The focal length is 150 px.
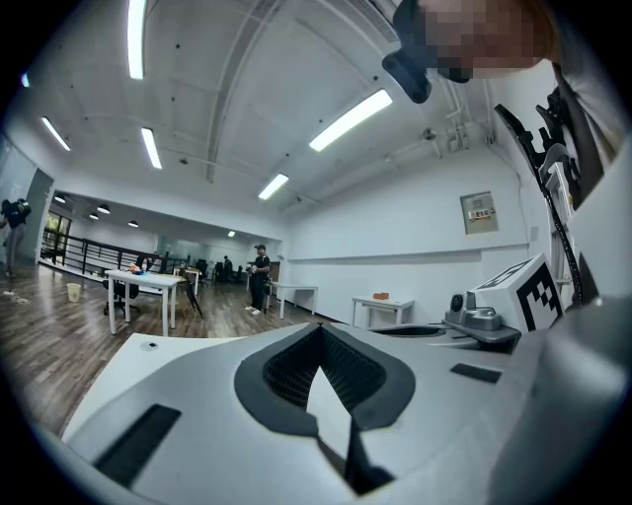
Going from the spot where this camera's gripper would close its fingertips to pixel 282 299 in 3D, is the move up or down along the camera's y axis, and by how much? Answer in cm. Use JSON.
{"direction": "down", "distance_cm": 98.4}

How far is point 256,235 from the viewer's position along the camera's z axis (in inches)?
174.58

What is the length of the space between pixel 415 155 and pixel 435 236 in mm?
1397

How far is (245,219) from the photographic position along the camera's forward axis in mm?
4178

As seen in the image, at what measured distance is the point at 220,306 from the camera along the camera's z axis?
3065 mm

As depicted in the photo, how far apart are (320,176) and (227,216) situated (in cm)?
282.0

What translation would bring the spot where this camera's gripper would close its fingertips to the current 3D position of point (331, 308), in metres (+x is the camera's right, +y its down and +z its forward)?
(0.268, 1.238, 3.111)

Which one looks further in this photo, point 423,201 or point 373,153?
point 373,153

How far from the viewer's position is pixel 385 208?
98.22 inches

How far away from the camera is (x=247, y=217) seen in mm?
4212

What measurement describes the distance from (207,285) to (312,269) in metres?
4.31

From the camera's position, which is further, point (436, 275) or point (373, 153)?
point (373, 153)

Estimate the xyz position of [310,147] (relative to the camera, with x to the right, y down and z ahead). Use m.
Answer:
(-0.154, -1.903, 2.431)

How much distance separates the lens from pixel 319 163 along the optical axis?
281.4 centimetres

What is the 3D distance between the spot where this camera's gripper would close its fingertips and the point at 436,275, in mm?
2390

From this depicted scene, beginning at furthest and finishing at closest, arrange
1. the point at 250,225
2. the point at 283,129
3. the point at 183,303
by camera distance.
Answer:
the point at 250,225
the point at 183,303
the point at 283,129

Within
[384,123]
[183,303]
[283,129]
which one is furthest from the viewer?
[183,303]

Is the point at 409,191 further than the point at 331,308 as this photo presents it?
No

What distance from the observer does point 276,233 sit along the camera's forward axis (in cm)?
477.6

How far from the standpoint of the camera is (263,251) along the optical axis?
3264mm

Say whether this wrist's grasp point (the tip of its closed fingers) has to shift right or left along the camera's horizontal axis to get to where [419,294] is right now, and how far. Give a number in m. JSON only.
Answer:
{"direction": "right", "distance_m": 1.482}

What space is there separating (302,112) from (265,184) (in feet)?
7.39

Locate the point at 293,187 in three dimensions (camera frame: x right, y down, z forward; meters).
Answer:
(-0.661, -1.658, 3.739)

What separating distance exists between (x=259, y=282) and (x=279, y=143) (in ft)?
9.49

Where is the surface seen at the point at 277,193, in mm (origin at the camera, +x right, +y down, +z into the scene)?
(-1191, -1662, 4123)

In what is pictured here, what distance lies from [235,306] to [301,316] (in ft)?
5.47

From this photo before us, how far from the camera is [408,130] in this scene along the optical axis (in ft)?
5.61
